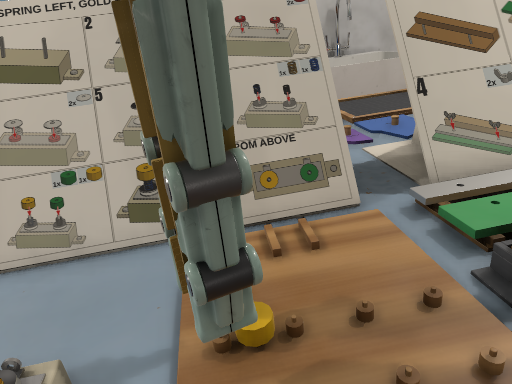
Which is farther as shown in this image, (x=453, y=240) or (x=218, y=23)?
(x=453, y=240)

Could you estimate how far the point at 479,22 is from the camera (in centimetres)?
45.3

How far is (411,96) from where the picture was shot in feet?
1.42

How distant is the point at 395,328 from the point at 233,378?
0.360 ft

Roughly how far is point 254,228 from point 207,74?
282 mm

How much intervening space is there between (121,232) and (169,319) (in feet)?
0.46

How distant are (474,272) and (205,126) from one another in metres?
0.26

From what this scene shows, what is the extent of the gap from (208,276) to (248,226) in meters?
0.24

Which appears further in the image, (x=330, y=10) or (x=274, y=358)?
(x=330, y=10)

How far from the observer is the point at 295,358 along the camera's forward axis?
0.22m

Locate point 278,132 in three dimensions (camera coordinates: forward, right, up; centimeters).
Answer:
(41.3, 2.6, 6.9)

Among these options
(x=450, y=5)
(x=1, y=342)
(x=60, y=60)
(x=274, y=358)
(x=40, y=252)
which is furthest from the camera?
(x=450, y=5)

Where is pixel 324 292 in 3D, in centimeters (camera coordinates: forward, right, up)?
(27.5, 5.3, -7.8)

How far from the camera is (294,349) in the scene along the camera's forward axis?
229 mm

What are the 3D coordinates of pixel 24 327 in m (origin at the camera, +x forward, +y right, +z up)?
(0.292, -0.190, -0.111)

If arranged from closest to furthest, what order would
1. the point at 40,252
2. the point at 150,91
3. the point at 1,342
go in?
1. the point at 150,91
2. the point at 1,342
3. the point at 40,252

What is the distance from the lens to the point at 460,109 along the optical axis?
435 millimetres

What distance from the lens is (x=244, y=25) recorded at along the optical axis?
42.6cm

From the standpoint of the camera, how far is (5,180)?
0.38m

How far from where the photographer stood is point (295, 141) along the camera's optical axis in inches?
16.26

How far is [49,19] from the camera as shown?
40.8cm

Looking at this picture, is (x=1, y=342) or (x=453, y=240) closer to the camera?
(x=1, y=342)

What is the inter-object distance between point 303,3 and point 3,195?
406 millimetres
